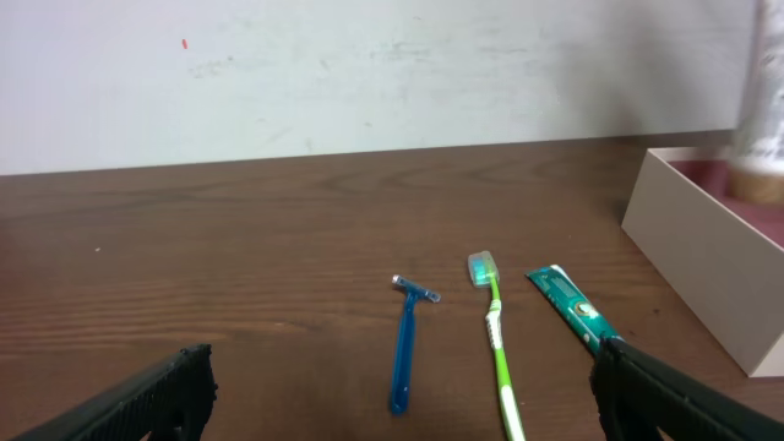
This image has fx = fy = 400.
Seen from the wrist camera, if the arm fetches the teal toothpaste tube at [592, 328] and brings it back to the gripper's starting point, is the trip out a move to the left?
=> No.
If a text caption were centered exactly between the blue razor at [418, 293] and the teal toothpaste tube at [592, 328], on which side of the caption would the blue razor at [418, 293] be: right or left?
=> Left.
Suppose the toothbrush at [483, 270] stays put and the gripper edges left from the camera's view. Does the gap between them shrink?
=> No.
